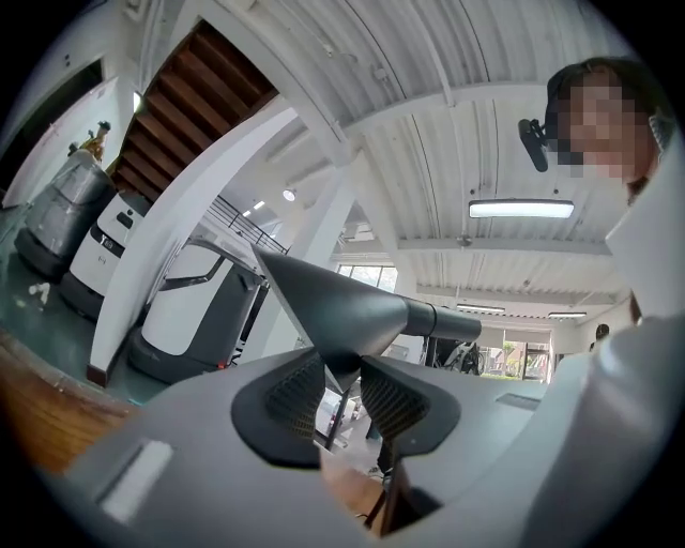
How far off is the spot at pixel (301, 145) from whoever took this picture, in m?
4.577 metres
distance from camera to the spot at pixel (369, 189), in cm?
186.4 centimetres
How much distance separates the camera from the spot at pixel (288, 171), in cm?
570.5 centimetres
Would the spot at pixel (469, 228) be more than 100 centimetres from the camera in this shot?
Yes
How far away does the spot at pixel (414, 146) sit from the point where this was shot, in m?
1.307 metres
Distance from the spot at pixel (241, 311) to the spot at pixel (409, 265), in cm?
314.0 centimetres
